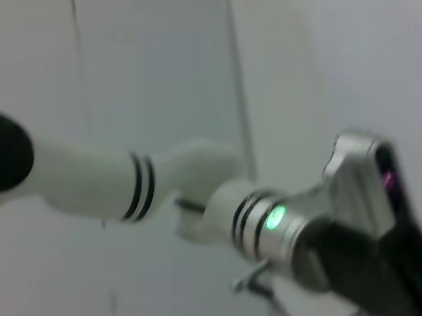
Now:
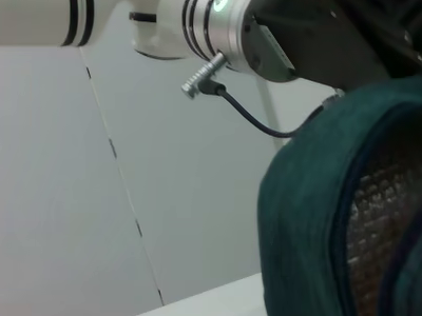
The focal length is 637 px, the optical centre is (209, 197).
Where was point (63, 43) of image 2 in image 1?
[122, 218]
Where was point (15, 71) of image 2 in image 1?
[34, 216]
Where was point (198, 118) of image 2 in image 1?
[198, 285]
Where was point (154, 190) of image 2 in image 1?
out of view
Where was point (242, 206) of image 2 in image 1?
out of view
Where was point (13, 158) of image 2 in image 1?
[13, 298]
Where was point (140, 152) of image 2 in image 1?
[137, 309]
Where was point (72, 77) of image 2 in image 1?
[86, 229]
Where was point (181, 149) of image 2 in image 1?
[178, 312]
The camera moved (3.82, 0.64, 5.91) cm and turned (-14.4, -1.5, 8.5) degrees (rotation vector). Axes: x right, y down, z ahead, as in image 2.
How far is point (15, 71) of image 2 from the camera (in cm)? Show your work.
In image 1: (34, 216)
Lens distortion: small
With the camera's turn undone = (34, 216) rotated by (14.4, 1.5, -8.5) degrees = (41, 80)
Disparity in x = 41 − 15 = 26 px
Pixels from centre = 41 − 209 = -168 px
Depth = (focal length × move right − pixels from centre × move ahead) / disparity = (637 × 3.82 − (-168) × 5.91) / 26 = (2433.34 − (-992.88)) / 26 = 3426.22 / 26 = 131.8 cm
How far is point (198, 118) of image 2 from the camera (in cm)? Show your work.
In image 1: (198, 285)
Lens distortion: small
With the camera's turn undone = (198, 285) rotated by (14.4, 1.5, -8.5) degrees = (216, 124)
Disparity in x = 216 − 198 = 18 px
Pixels from centre = 216 − 209 = 7 px
Depth = (focal length × move right − pixels from centre × move ahead) / disparity = (637 × 3.82 − 7 × 5.91) / 18 = (2433.34 − 41.37) / 18 = 2391.97 / 18 = 132.9 cm
